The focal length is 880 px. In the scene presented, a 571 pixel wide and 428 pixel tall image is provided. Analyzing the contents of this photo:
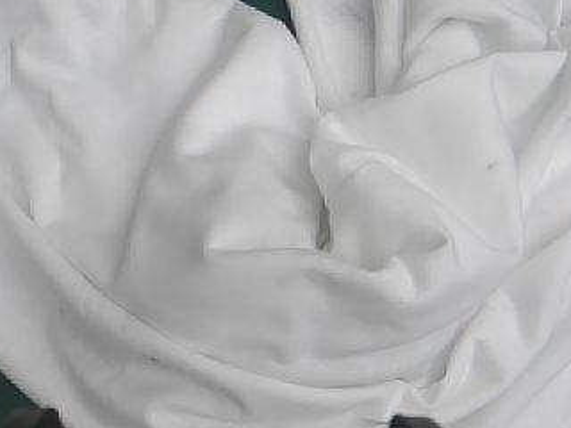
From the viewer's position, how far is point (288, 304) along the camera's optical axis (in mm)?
363

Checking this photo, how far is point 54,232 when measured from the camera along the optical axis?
36.9cm

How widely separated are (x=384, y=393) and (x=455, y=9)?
0.174m

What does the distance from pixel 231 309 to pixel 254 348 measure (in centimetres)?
1.9

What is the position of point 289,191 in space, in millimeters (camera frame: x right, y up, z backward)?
(2, 10, -378)

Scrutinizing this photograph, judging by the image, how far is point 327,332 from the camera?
14.25 inches

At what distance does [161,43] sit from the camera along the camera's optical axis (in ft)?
1.289

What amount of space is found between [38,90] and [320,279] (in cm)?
14.7

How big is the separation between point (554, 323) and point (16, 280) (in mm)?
223

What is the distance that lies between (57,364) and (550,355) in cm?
20.1

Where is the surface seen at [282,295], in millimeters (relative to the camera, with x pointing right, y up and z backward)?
(-1, -34, -364)

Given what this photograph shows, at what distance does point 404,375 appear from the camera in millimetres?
364

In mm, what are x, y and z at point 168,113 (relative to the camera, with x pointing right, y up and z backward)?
(-51, 44, -385)

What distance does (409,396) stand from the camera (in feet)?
1.179

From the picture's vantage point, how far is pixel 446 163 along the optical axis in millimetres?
383

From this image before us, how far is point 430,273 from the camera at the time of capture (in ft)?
1.163

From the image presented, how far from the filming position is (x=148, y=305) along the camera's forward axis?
0.364m

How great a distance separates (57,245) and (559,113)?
22.3cm
